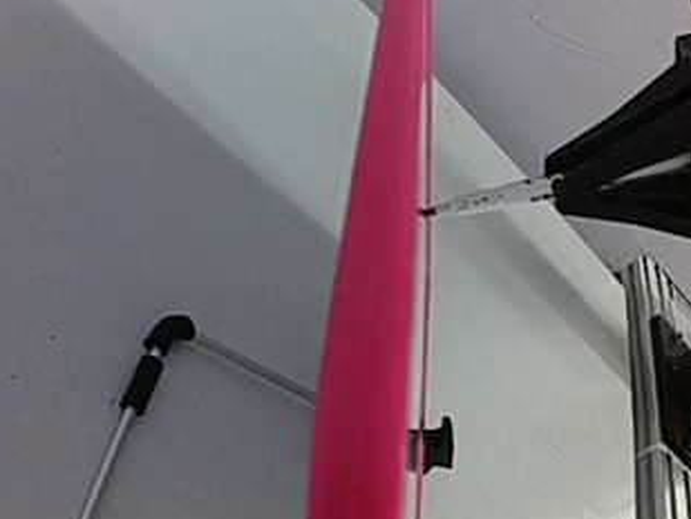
What depth would a depth sensor at the camera report for pixel (52, 450)?
a. 1.13 m
b. 0.26 m
c. 0.43 m
d. 0.70 m
-> b.
Based on this photo, what's the distance between pixel (213, 412) and pixel (182, 244)?
a. 0.09 m
b. 0.05 m
-> a.
What distance is pixel (403, 215) from the camera at?
a. 0.05 m
b. 0.07 m
c. 0.12 m
d. 0.19 m
-> b.
Is it pixel (531, 479) or pixel (213, 412) that's farther from the camera?
a. pixel (531, 479)
b. pixel (213, 412)
-> a.
What's the depth to pixel (311, 238)?
a. 0.45 m
b. 0.66 m
-> a.
What is the depth value of pixel (580, 260)?
a. 0.75 m
b. 0.49 m
-> a.
the depth at pixel (182, 244)?
a. 0.37 m
b. 0.62 m
-> a.
